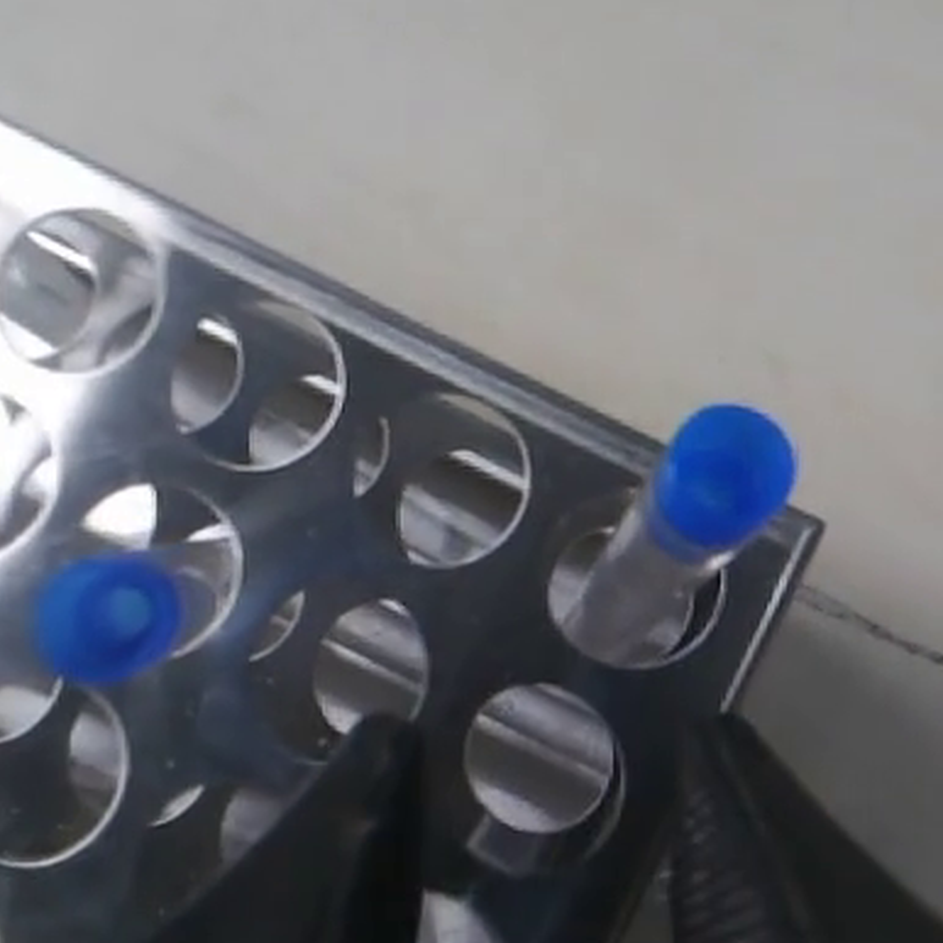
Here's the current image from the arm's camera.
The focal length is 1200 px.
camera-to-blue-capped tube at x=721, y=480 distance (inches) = 4.2
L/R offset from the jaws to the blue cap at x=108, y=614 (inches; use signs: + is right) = -1.6
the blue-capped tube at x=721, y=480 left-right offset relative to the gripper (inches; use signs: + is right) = +0.6
